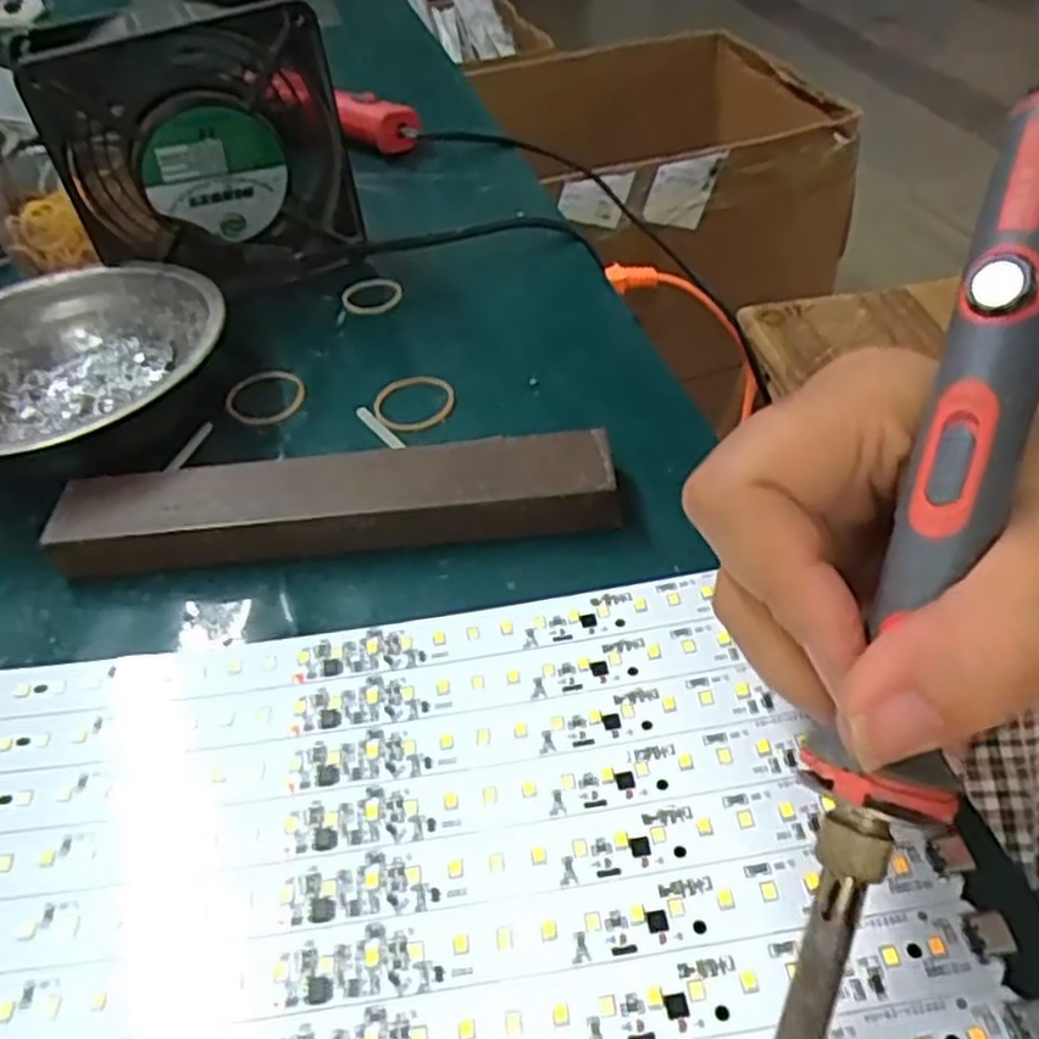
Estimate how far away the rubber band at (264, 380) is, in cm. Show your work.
Endpoints: (225, 398), (305, 398)
Real size ~ 3.4 cm
Apparent size = 305 - 225 = 80 px
Focal length ~ 860 px
Distance from the camera = focal length * real size / apparent size = 860 * 3.4 / 80 = 36.5 cm
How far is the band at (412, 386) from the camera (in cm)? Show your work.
Endpoints: (372, 404), (456, 404)
Real size ~ 3.4 cm
Apparent size = 456 - 372 = 84 px
Distance from the camera = focal length * real size / apparent size = 860 * 3.4 / 84 = 34.8 cm
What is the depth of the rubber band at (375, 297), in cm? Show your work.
Endpoints: (340, 302), (403, 293)
Real size ~ 3.0 cm
Apparent size = sqrt((403 - 340)**2 + (302 - 293)**2) = 64 px
Distance from the camera = focal length * real size / apparent size = 860 * 3.0 / 64 = 40.3 cm
